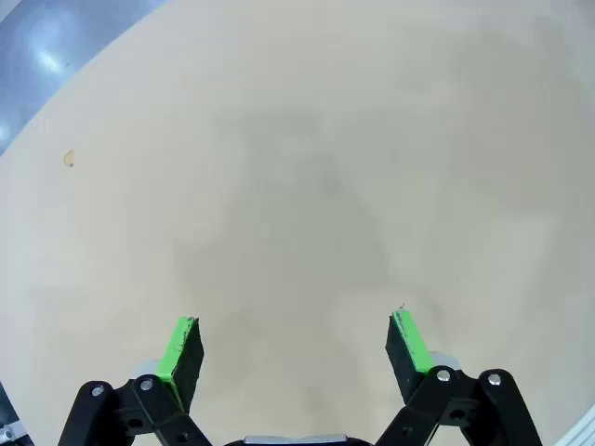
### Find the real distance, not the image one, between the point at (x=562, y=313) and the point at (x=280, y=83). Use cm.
About 31.2 cm

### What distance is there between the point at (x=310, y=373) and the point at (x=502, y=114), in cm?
About 26.5 cm

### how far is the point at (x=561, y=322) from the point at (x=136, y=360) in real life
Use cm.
About 36.3 cm

